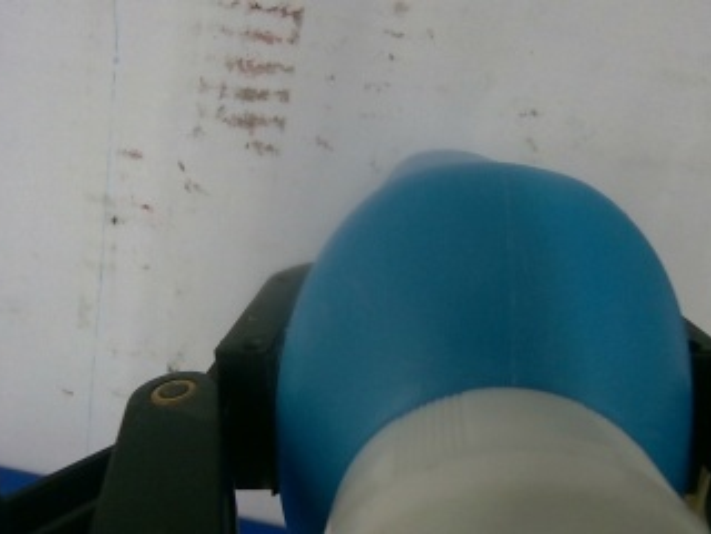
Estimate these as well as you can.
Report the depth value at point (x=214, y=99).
8.7 in
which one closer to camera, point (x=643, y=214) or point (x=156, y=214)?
point (x=643, y=214)
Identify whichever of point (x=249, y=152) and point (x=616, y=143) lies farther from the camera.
point (x=249, y=152)
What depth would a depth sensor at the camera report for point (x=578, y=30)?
7.3 in
